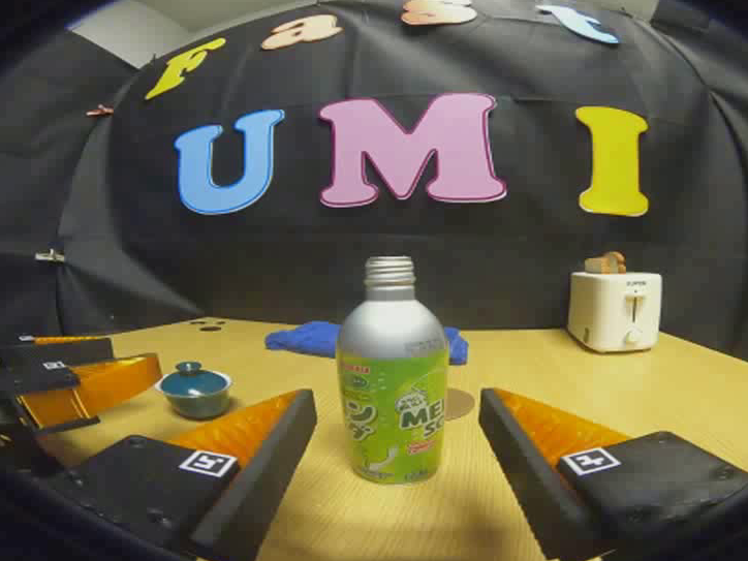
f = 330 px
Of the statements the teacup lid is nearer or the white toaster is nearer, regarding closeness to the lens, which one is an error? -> The white toaster is nearer.
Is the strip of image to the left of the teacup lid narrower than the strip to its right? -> Yes.
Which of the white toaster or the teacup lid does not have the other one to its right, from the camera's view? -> The white toaster.
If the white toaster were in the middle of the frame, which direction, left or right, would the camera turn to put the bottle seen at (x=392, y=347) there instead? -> Left.
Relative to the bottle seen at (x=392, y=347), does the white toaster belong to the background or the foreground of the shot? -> The background.
